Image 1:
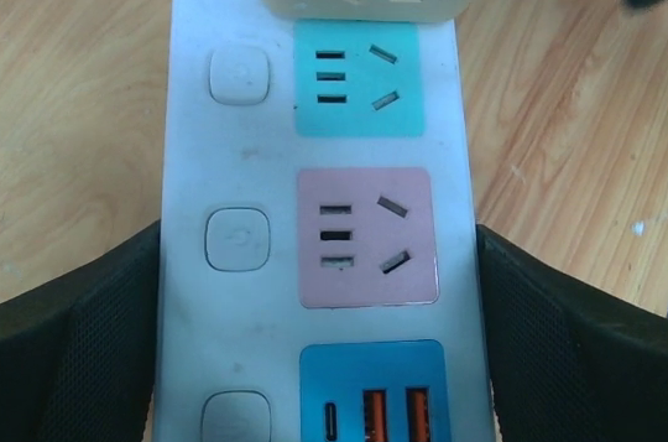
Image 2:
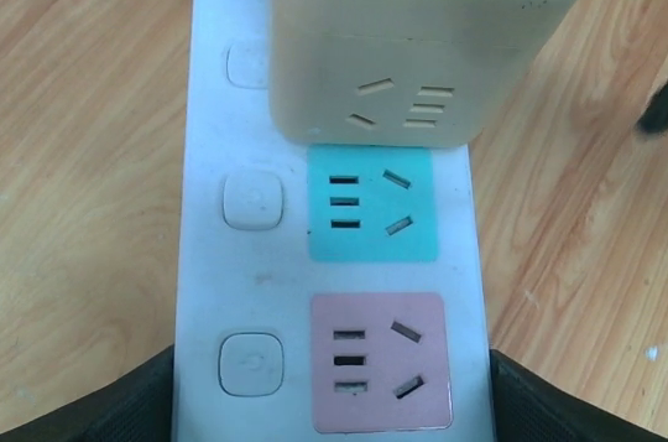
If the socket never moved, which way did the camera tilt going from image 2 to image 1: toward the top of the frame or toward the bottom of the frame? toward the bottom of the frame
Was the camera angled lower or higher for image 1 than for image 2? lower
